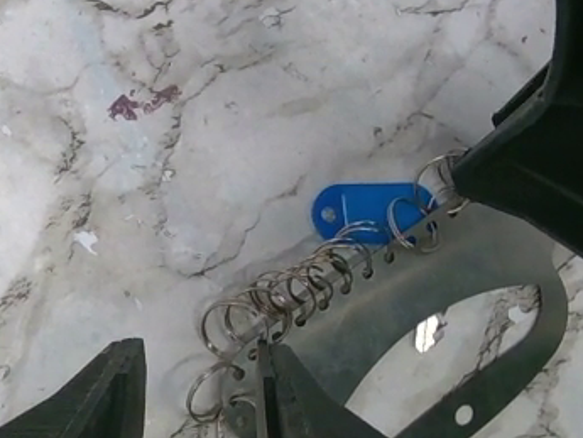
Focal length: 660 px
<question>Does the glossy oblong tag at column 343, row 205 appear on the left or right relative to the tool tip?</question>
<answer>Right</answer>
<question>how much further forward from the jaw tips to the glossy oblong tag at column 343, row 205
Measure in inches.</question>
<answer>3.6in</answer>
